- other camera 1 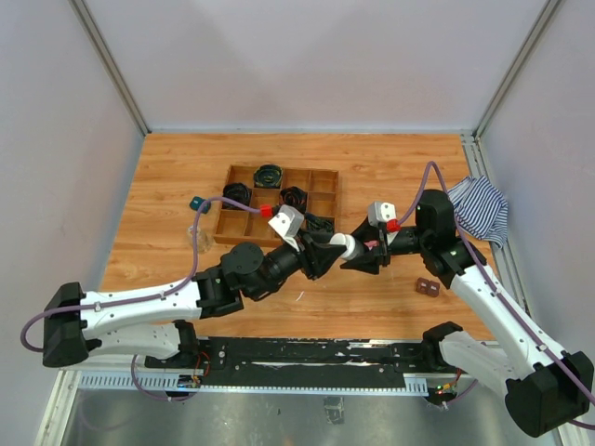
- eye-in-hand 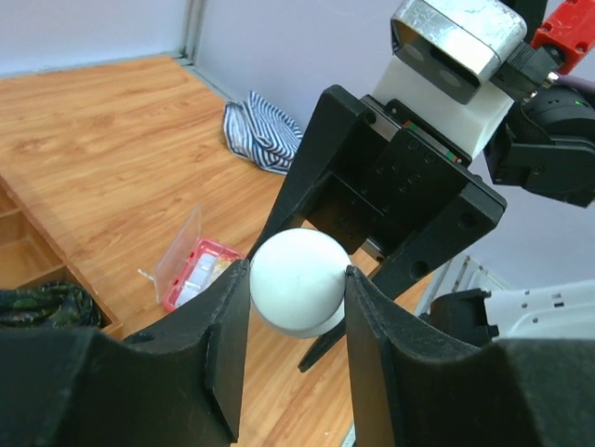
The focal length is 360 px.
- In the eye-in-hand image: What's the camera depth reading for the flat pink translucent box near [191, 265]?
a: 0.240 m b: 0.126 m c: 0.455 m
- c
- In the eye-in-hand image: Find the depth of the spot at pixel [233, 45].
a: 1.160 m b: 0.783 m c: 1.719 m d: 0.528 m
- b
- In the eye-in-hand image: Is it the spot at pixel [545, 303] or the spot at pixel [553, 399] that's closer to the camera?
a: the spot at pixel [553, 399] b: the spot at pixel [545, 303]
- a
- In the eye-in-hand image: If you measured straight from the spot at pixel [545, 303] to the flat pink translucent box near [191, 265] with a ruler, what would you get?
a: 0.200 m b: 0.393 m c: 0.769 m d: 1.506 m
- b
